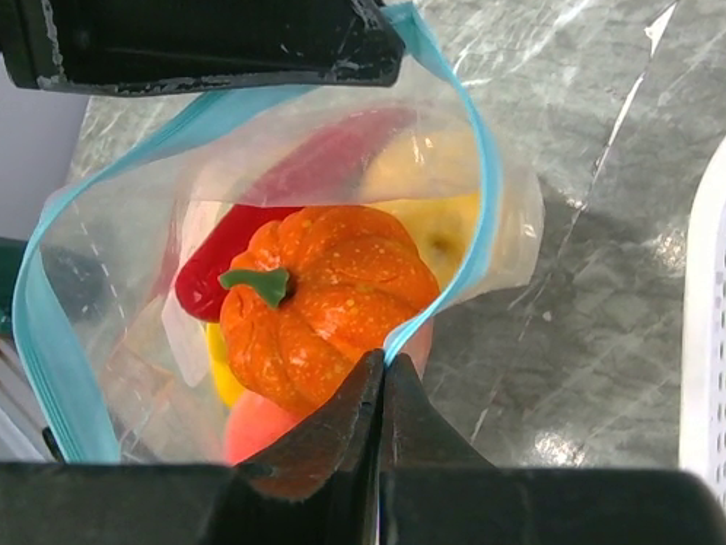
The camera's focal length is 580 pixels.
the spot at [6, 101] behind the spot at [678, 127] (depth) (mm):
295
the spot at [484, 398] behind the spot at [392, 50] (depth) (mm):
181
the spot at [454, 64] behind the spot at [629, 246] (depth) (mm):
71
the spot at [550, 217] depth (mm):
315
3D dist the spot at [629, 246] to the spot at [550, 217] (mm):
46
